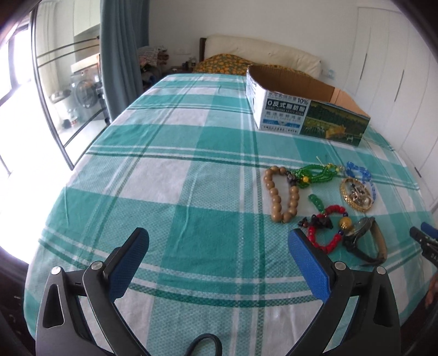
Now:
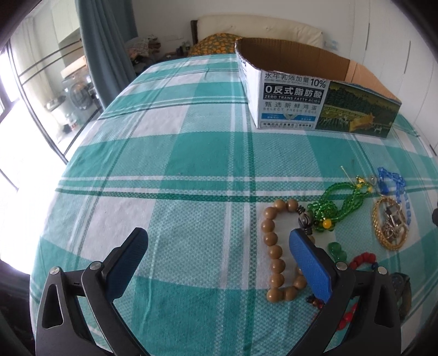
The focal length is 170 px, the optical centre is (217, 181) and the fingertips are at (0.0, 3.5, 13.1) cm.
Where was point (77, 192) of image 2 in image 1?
[114, 155]
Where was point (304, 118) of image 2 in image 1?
[291, 125]
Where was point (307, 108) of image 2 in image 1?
[294, 118]
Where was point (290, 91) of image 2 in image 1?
[283, 105]
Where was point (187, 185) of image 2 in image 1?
[213, 154]
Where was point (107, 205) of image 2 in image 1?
[148, 163]
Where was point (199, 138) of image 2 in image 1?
[219, 130]
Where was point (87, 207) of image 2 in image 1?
[128, 164]
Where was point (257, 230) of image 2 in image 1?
[261, 181]
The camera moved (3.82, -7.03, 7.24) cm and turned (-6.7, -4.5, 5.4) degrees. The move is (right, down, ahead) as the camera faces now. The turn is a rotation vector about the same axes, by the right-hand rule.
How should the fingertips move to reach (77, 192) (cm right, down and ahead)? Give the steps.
In image 1: (114, 155)
Lens distortion: too large to triangulate
Depth ≈ 16.9 cm
Right of the camera ≈ -18.9 cm
Down from the camera ≈ 1.5 cm
From the fingertips = (right, down, depth) − fingertips = (-18.9, 1.5, 16.9) − (0.0, 3.5, 13.1) = (-18.9, -2.0, 3.8) cm
Between the fingers? no
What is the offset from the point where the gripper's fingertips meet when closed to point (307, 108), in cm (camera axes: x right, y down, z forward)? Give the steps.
In image 1: (294, 118)
Lens distortion: too large to triangulate
Depth ≈ 17.6 cm
Right of the camera ≈ 11.3 cm
Down from the camera ≈ -9.1 cm
From the fingertips = (right, down, depth) − fingertips = (11.3, -9.1, 17.6) − (0.0, 3.5, 13.1) = (11.3, -12.6, 4.5) cm
Between the fingers? no
